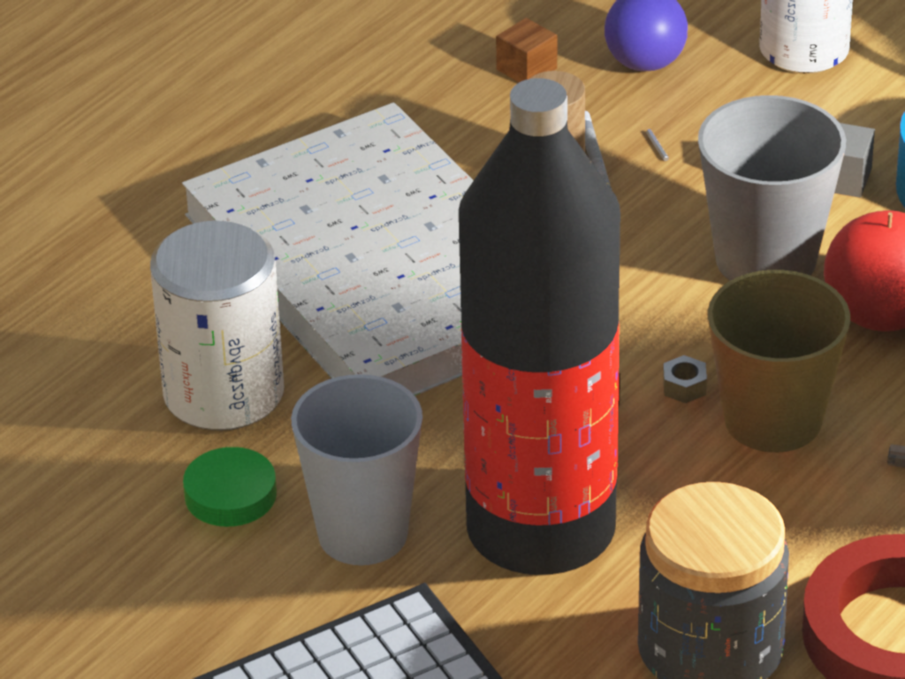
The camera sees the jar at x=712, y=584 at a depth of 1.8 m.
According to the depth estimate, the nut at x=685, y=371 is 2.1 m from the camera.
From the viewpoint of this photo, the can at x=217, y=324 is 2.0 m away.
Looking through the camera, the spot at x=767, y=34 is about 2.3 m away.
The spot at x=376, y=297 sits 2.1 m from the camera.
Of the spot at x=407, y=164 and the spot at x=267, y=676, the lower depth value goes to the spot at x=267, y=676.
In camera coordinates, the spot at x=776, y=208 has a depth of 2.1 m.
